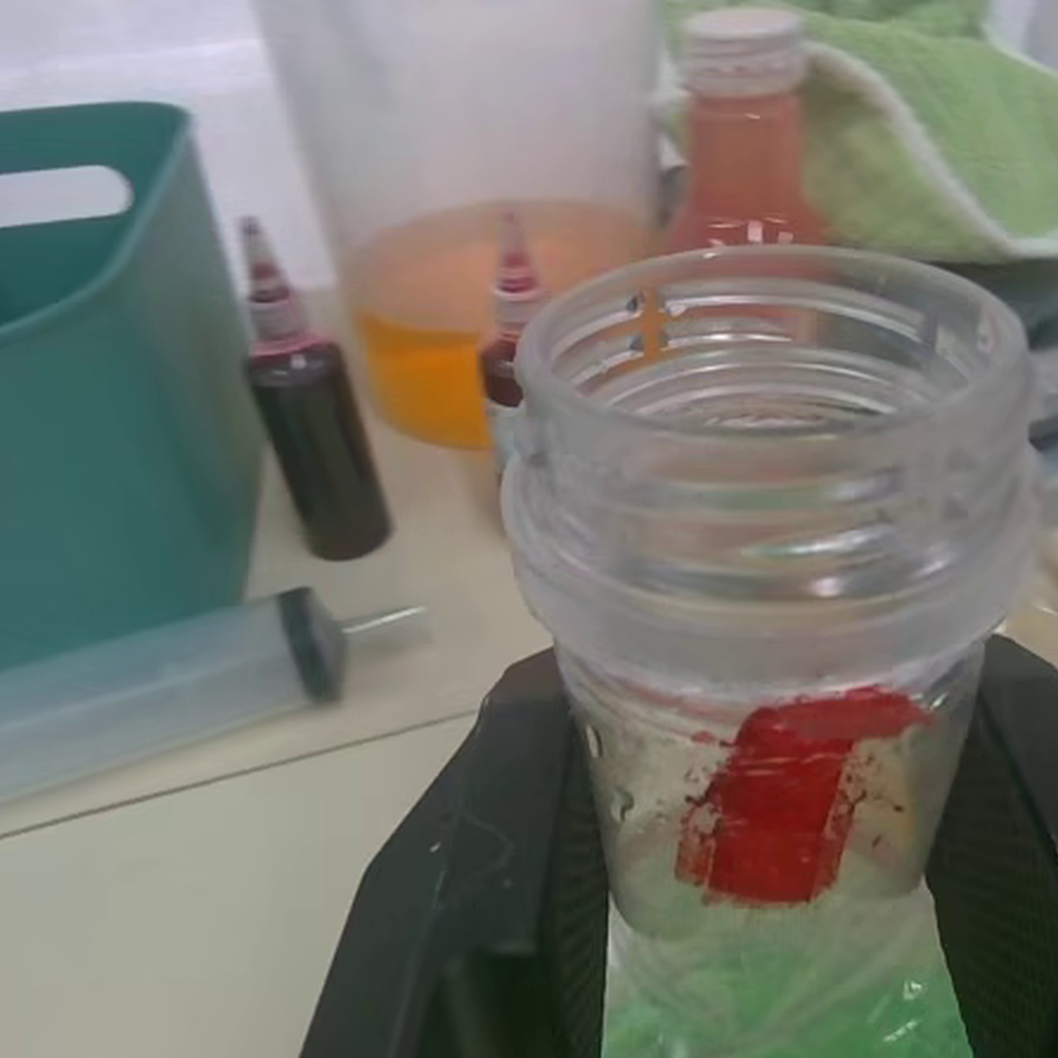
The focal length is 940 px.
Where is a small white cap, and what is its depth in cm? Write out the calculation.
Pixel: (742, 53)
Edge pixels: (682, 52), (803, 52)
Size in the image = 803 - 682 = 121 px
Real size ~ 3.9 cm
Depth = focal length * real size / size in the image = 940 * 3.9 / 121 = 30.3 cm
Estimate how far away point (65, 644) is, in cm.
30.3
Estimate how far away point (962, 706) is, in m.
0.069
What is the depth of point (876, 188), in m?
0.322
